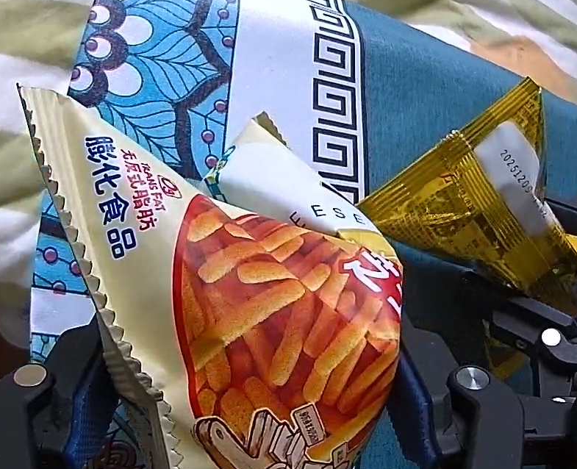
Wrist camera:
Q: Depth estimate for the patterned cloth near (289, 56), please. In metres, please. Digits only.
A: 0.198
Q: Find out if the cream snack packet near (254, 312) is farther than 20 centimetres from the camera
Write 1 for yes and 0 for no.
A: 0
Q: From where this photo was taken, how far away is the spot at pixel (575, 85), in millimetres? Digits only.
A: 627
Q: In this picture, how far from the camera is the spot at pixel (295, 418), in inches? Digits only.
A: 3.2
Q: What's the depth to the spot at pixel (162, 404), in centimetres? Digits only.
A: 7.6
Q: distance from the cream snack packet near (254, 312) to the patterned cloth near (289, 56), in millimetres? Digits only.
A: 151
